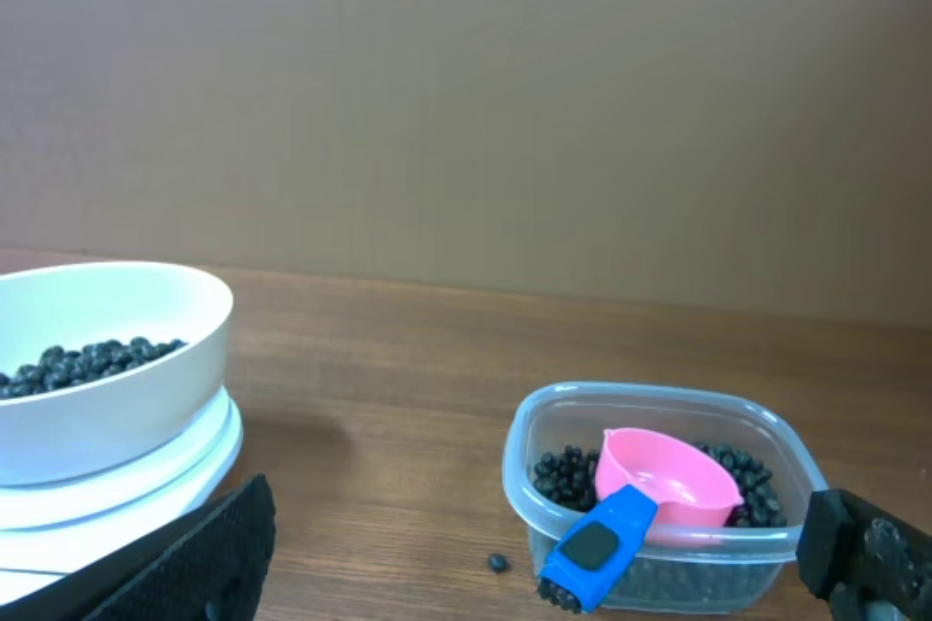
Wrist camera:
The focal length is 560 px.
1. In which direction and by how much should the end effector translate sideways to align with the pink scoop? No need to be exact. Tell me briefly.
0.06 m right to line up with the pink scoop.
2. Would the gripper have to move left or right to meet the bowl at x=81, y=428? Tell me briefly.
Left for the bowl at x=81, y=428.
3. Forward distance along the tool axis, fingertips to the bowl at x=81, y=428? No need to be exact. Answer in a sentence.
That'd be 0.14 m.
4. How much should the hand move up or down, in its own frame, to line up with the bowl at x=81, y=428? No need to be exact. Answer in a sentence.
The gripper's vertical error to the bowl at x=81, y=428, expressed in its own frame, is 0.09 m down.
